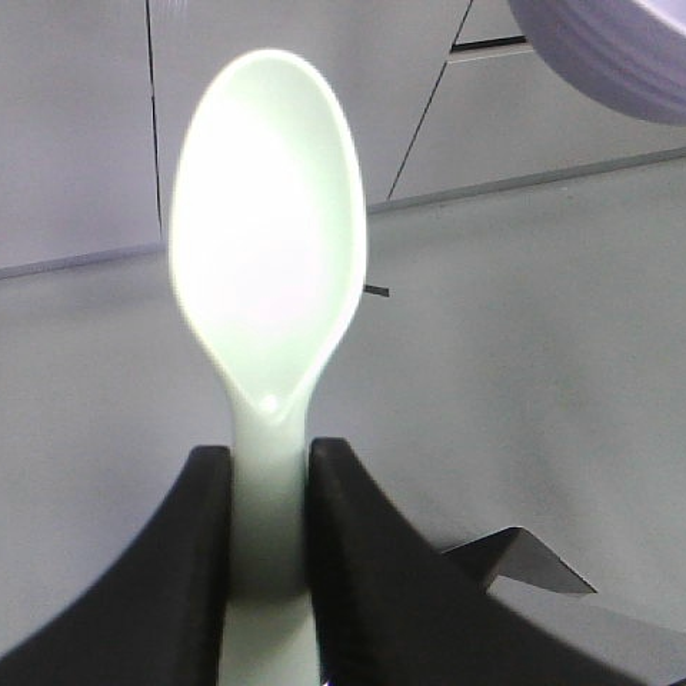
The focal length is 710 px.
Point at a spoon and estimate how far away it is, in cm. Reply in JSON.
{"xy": [267, 242], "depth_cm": 12.1}
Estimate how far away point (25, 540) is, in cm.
105.7
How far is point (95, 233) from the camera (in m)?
1.134
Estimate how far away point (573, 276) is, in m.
1.381
